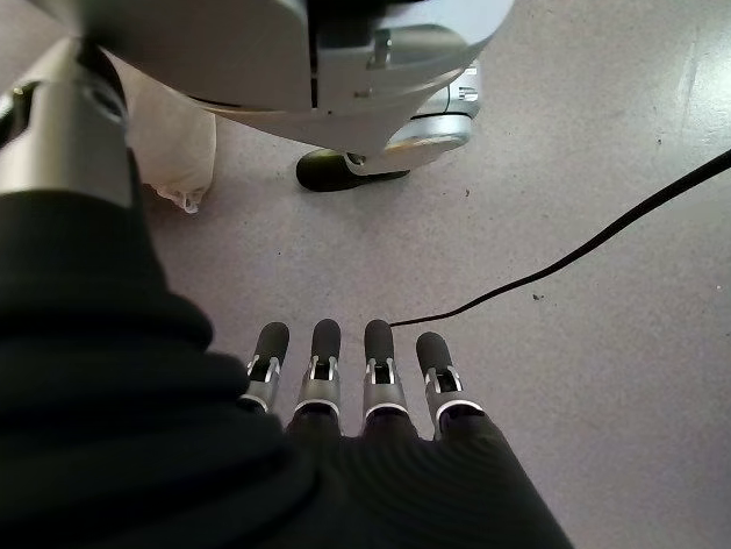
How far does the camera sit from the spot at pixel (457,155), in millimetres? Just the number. 570
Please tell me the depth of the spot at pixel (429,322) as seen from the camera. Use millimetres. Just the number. 621
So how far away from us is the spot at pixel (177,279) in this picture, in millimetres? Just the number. 590
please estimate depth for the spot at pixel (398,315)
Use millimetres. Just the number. 615
